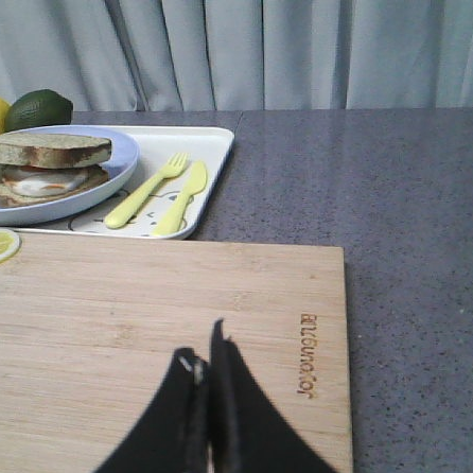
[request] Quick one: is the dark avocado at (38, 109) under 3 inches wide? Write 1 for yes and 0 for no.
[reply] 1
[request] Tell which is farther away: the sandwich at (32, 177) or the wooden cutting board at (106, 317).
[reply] sandwich
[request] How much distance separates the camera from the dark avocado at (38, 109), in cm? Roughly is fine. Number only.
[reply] 64
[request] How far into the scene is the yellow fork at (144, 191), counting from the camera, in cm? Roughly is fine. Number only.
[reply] 53
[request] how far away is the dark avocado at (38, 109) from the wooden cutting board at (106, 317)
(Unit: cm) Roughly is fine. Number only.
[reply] 38
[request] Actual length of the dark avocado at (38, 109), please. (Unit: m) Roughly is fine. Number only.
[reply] 0.08
